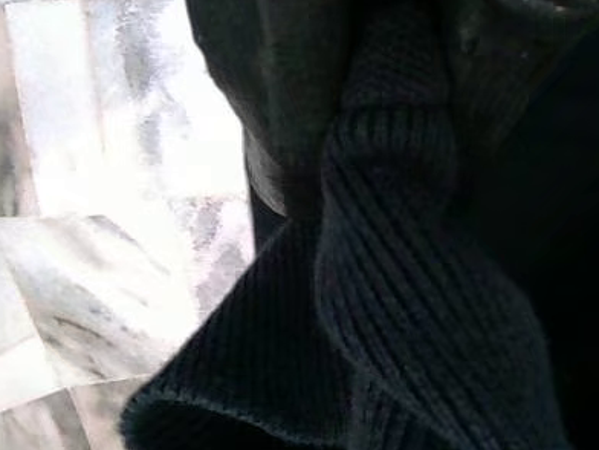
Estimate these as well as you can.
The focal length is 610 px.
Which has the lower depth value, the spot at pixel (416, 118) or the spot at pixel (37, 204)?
The spot at pixel (416, 118)
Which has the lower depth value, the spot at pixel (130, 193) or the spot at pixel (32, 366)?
The spot at pixel (130, 193)
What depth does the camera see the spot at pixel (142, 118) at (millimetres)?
860 mm
